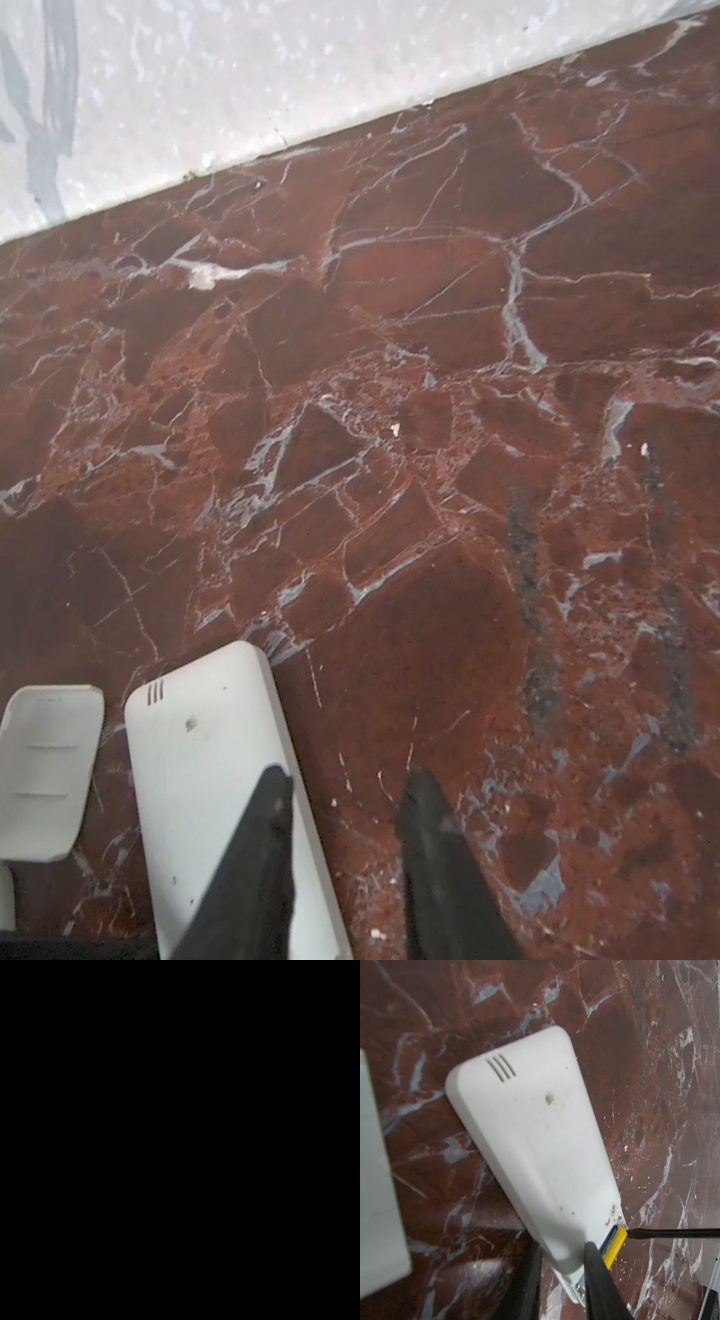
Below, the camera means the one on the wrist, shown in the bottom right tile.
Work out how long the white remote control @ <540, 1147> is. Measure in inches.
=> 3.5 in
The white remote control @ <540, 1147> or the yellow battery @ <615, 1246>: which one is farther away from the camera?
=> The yellow battery
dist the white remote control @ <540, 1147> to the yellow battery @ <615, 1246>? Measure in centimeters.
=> 7.8 cm
